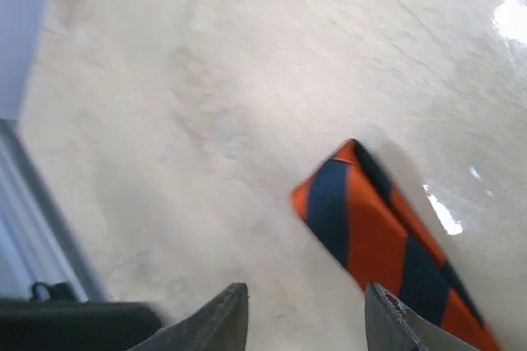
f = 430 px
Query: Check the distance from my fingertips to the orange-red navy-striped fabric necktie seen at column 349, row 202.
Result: 0.040 m.
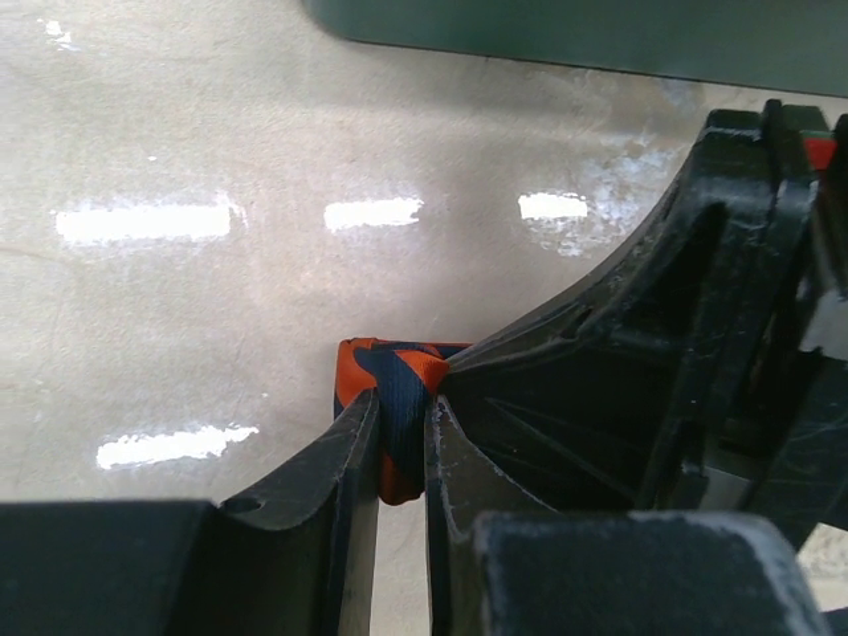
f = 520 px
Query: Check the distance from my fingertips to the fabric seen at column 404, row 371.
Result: 0.023 m.
